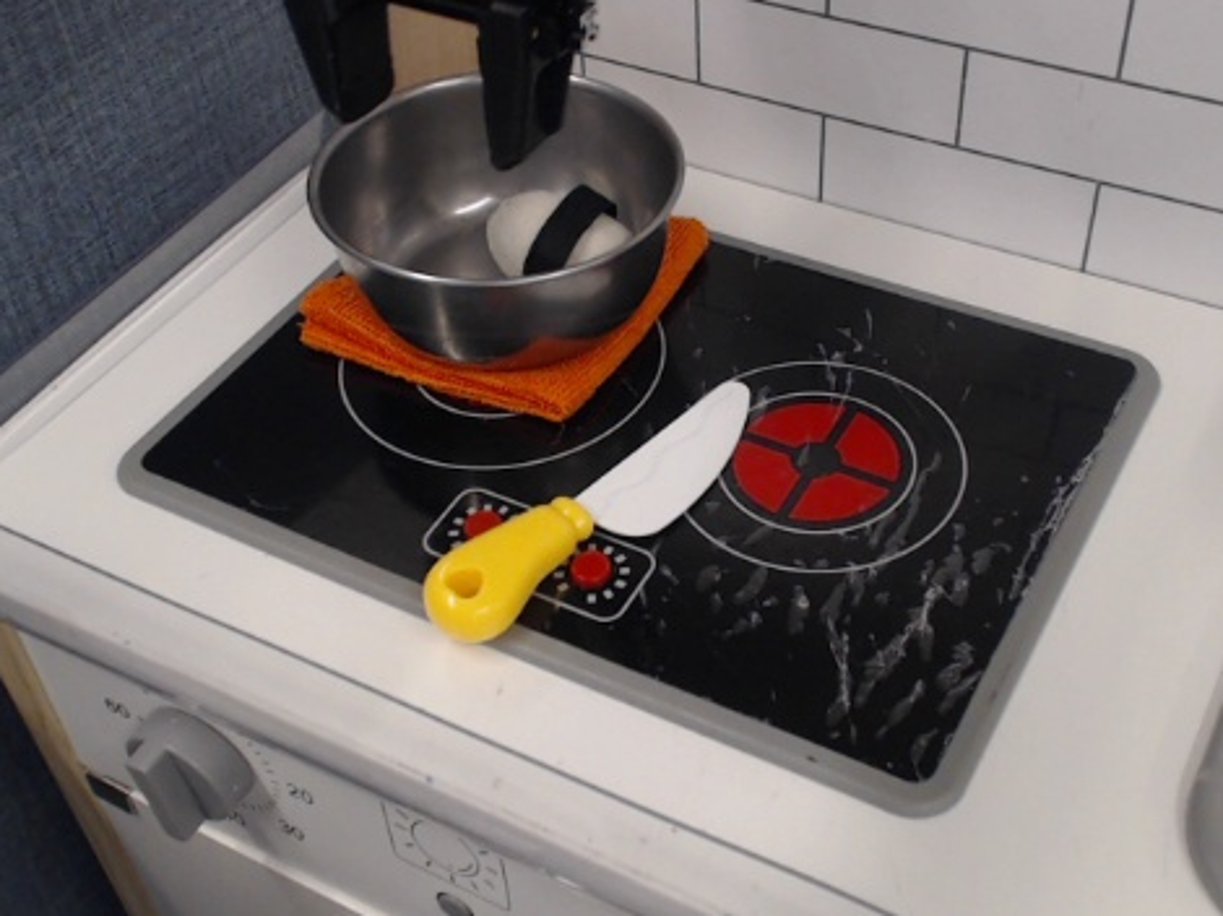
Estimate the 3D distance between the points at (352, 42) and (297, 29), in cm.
1.6
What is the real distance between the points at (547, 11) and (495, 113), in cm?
3.3
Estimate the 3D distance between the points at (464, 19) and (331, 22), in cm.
4.3
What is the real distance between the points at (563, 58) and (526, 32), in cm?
2.8
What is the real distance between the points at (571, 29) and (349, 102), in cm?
8.5
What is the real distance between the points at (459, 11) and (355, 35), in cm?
4.4
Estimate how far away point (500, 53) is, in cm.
41.6
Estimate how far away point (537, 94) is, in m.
0.443
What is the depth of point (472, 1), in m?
0.422
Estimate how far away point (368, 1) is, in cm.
45.5
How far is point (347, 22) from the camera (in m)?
0.453
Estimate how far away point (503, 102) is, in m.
0.427
